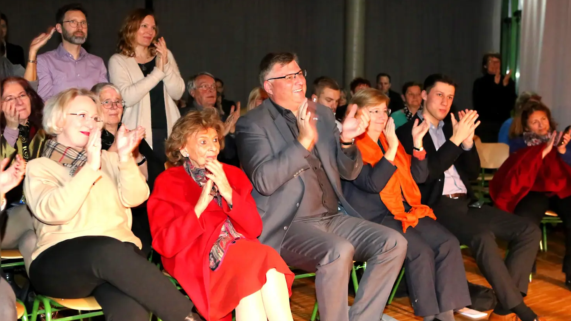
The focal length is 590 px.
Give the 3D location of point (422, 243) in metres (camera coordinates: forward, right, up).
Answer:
(3.00, 0.70, -0.43)

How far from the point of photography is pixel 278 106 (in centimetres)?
300

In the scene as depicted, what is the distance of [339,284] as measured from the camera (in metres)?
2.61

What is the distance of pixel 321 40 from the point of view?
12326 mm

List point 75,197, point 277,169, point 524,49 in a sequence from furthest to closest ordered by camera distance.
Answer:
point 524,49, point 277,169, point 75,197

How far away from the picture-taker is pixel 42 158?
7.79 feet

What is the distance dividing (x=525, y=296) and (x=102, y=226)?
2.60m

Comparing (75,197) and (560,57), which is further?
(560,57)

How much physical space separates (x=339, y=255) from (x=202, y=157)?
0.76 metres

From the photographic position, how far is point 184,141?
2.69 meters

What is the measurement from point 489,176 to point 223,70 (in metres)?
7.74

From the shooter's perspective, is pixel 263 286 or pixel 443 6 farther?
pixel 443 6

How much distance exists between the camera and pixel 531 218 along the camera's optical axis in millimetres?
3922

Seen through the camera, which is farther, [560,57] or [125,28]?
[560,57]

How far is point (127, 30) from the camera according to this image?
12.0 ft

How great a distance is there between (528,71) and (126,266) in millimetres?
5883

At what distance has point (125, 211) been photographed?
8.24ft

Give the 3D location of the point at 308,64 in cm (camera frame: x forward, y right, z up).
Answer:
(1235, 48, 203)

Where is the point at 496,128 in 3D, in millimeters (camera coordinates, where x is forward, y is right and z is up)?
(7003, 2536, 379)

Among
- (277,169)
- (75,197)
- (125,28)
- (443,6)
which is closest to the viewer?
(75,197)

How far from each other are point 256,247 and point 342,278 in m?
0.43

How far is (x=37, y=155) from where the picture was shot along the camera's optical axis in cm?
278

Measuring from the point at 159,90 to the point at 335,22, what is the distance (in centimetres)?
903
